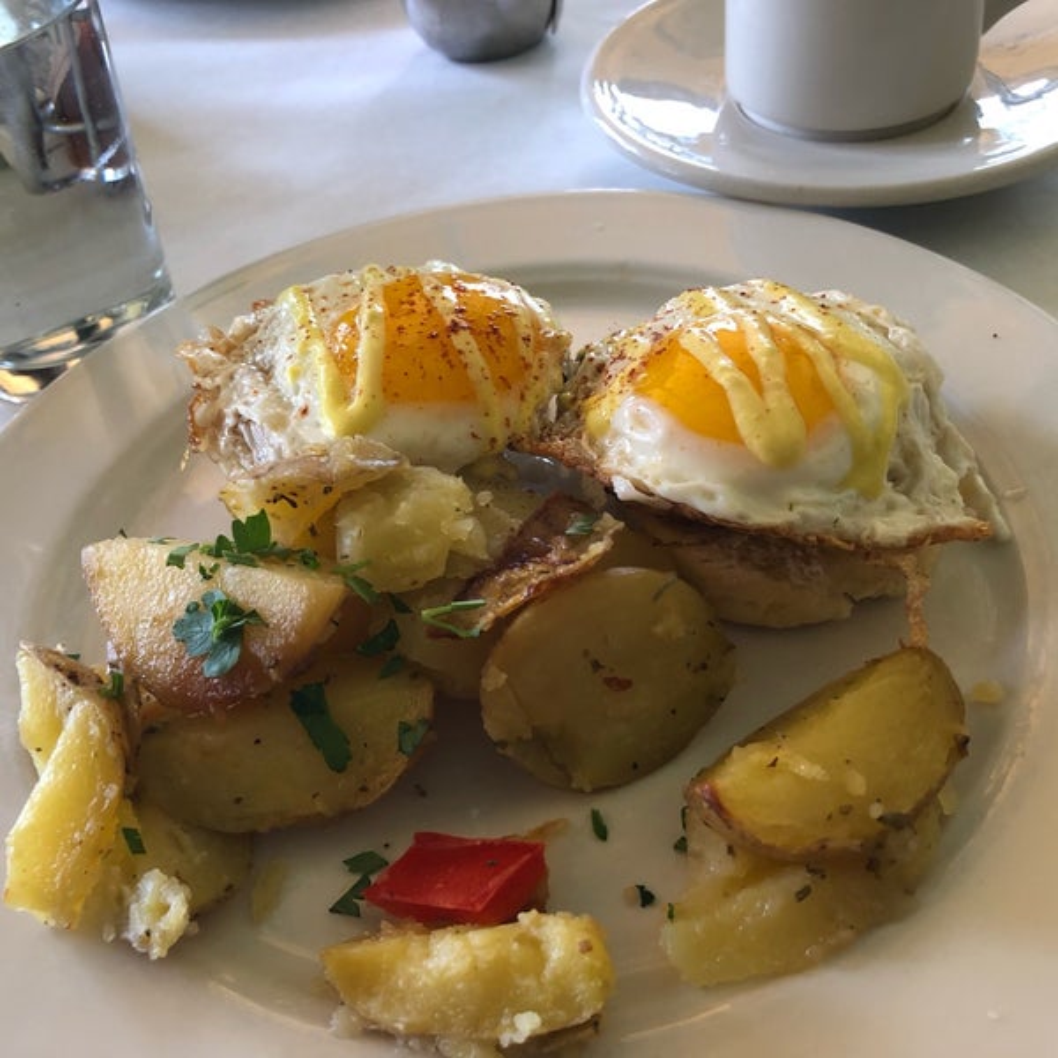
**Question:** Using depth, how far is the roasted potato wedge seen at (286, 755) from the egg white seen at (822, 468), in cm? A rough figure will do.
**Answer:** 12 centimetres

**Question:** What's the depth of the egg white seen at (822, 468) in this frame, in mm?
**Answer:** 374 millimetres

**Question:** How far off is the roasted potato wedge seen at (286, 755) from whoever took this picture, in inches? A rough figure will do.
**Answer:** 14 inches

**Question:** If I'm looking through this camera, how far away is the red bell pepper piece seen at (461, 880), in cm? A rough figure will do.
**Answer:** 34 centimetres

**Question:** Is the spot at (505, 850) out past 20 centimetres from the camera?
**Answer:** yes

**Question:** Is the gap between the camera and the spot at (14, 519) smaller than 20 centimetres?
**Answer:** no

